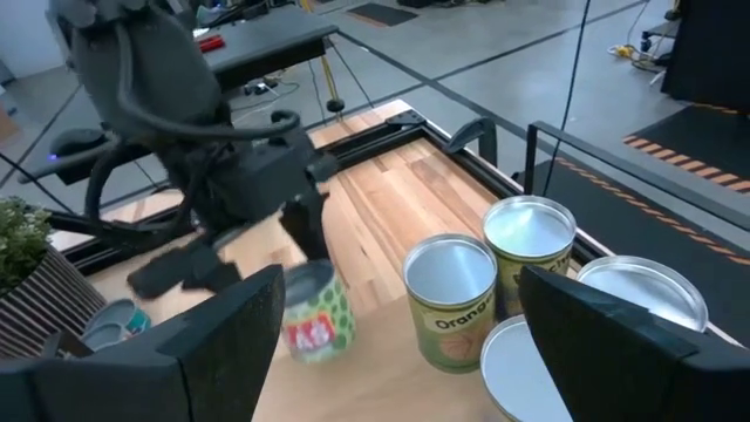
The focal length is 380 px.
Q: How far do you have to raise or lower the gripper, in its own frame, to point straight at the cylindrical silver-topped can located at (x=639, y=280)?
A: down 69 millimeters
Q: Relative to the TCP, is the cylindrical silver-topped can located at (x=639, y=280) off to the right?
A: yes
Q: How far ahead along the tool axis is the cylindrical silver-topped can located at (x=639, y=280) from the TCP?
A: about 115 millimeters
